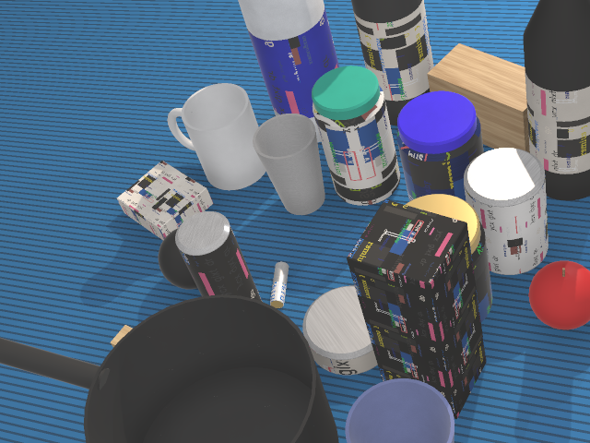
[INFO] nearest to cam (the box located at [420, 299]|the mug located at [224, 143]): The box.
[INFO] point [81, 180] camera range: 1174 millimeters.
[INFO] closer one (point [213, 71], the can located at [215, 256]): The can located at [215, 256].
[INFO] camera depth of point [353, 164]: 987 millimeters.
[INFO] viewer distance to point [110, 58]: 1330 millimeters.
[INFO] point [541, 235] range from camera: 908 millimeters.
